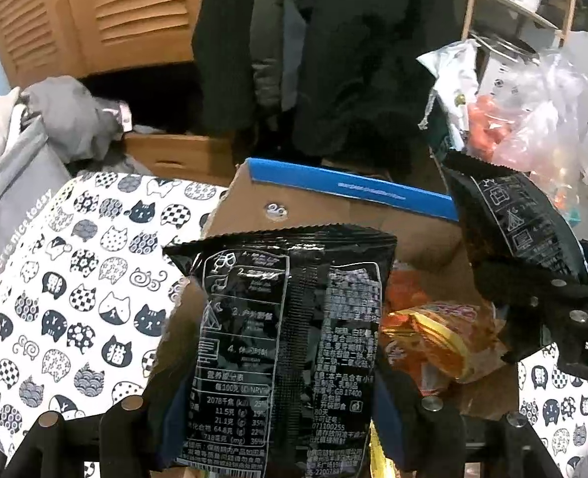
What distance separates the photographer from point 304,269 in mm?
101

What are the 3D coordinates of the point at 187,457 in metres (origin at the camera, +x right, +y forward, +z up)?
(-0.033, 0.074, -0.068)

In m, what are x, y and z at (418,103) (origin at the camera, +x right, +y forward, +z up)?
(0.236, 0.506, 0.260)

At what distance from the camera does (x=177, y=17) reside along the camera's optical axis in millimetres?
460

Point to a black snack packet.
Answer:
(283,356)

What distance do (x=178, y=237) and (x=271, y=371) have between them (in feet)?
0.951

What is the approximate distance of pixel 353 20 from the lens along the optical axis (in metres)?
0.342

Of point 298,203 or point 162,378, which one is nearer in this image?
point 162,378

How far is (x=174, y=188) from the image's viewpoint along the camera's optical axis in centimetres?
37.7

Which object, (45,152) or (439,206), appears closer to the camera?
(439,206)

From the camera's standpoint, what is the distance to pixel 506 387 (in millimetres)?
152

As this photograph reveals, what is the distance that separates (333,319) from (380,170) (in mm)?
735

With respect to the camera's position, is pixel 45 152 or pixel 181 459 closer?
pixel 181 459

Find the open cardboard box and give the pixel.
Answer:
(333, 216)

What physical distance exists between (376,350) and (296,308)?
0.103ft

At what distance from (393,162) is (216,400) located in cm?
76.6

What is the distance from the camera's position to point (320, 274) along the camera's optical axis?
3.99 inches

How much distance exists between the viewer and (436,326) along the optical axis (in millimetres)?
153

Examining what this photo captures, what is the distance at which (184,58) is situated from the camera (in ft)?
1.751
